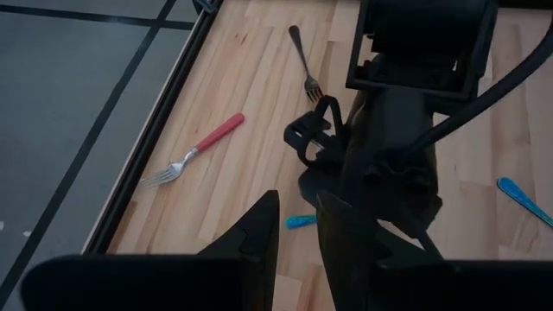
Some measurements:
I'm trying to figure out how much farther back the grey fork at (304, 63) is than the surface at (504, 154). Any idea? Reply in plain English.
Approximately 4.4 in.
Quick one: depth of the surface at (22, 67)? Reply in plain English.
Roughly 74.5 in from the viewpoint.
Less than 3.8 in between the lens and the surface at (416, 135)? Write 1 for yes and 0 for no.
0
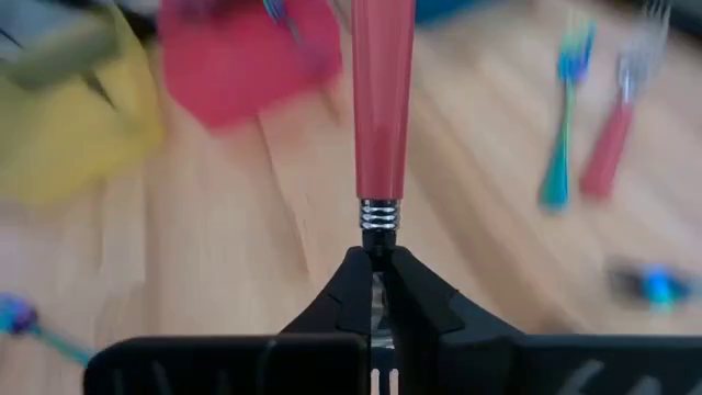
Quick one: depth of the red handle at (384, 100)? Reply in plain English.
Roughly 3.7 in from the viewpoint.
Less than 7 in between the lens and the surface at (135, 75)? Write 1 for yes and 0 for no.
0
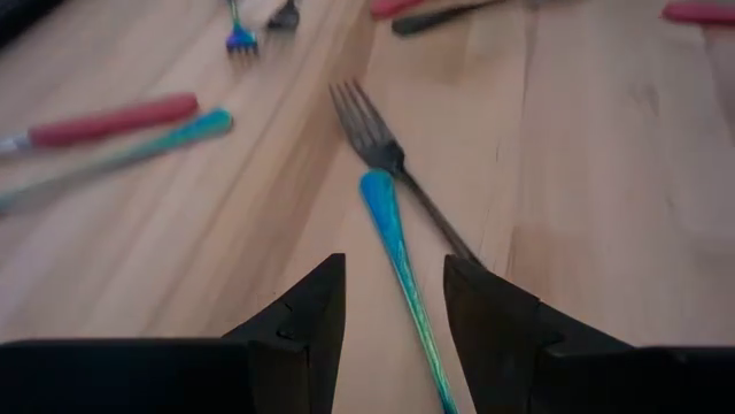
Quick one: depth of the blue-handled utensil at (395, 259)? Reply in plain English.
Roughly 7.5 in from the viewpoint.
Less than 12 in between the lens and the dark grey fork at (385, 155)? Write 1 for yes and 0 for no.
1
